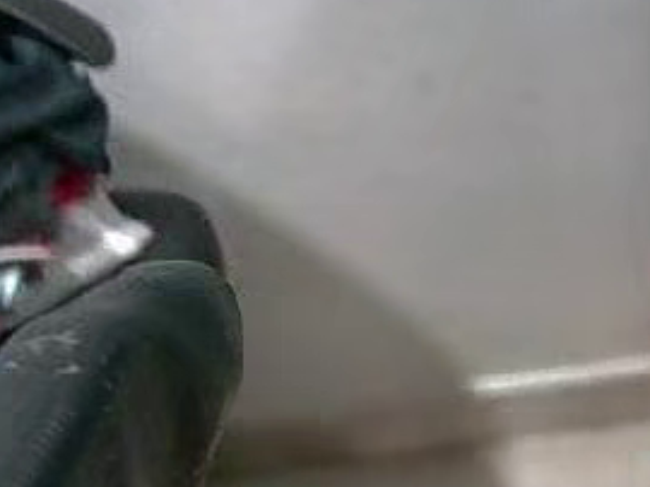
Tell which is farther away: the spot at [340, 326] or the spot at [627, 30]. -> The spot at [340, 326], by depth.
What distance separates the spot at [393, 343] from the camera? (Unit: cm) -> That's 100.9 cm.
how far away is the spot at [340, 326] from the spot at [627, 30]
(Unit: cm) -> It's about 40.7 cm.
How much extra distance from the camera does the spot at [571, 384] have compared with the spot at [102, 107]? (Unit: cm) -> Close to 28.3 cm.
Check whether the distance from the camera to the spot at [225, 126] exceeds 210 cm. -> No
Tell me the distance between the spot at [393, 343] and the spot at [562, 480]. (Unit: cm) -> ~23.3 cm
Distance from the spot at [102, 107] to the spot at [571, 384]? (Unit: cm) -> That's roughly 55.8 cm.
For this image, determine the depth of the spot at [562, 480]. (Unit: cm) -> Roughly 101.0 cm from the viewpoint.
